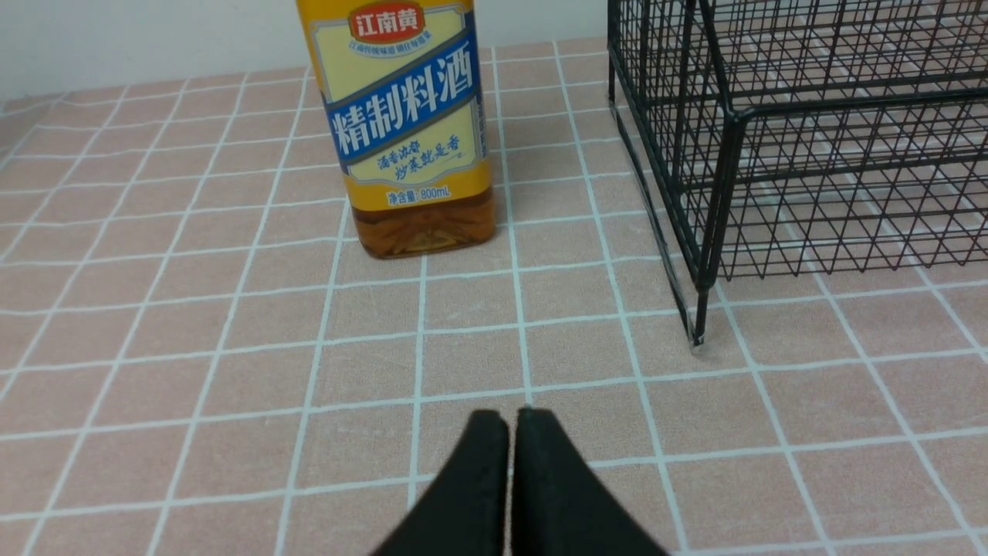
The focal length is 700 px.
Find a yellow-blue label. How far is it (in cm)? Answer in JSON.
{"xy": [396, 60], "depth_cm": 29.8}
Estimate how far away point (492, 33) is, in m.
0.56
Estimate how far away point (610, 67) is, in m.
0.48
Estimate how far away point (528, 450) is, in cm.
9.8
